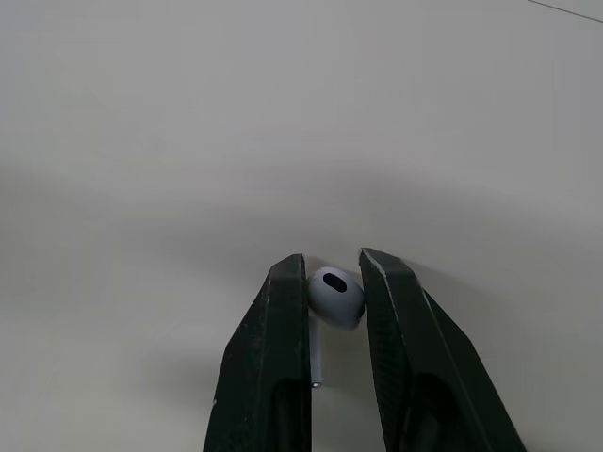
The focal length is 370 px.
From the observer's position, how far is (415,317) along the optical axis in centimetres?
6.7

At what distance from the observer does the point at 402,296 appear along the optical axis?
0.071m

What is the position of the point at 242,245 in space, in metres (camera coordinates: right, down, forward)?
(-0.019, 0.005, 0.116)

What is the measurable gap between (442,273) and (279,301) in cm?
6.3

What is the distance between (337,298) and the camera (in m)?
0.089

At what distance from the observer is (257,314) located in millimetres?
71

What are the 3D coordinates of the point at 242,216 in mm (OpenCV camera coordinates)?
(-19, -4, 118)

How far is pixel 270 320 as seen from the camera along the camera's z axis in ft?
0.224

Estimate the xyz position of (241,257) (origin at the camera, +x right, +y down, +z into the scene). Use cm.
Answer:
(-1.9, 0.9, 11.5)

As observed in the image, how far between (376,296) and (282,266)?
22mm

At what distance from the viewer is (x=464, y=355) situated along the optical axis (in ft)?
0.207

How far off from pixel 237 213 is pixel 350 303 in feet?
0.163

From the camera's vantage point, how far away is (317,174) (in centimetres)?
12.1

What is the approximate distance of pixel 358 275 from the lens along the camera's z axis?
11.1 centimetres

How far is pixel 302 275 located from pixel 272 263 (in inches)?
1.38

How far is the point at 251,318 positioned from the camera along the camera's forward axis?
0.071 m
